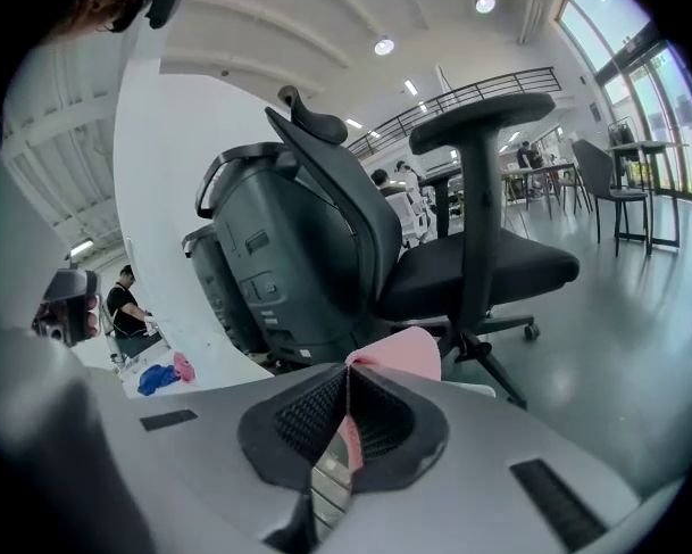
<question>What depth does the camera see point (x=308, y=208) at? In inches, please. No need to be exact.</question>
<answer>Point (x=308, y=208) sits about 22 in away.</answer>
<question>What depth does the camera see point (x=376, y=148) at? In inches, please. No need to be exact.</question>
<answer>Point (x=376, y=148) sits about 183 in away.</answer>
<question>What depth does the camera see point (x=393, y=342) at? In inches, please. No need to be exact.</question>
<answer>Point (x=393, y=342) sits about 5 in away.</answer>
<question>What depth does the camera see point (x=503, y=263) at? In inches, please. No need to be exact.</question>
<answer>Point (x=503, y=263) sits about 11 in away.</answer>
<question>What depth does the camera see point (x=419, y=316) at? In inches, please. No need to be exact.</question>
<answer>Point (x=419, y=316) sits about 14 in away.</answer>
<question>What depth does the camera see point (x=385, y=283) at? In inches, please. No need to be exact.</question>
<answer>Point (x=385, y=283) sits about 16 in away.</answer>
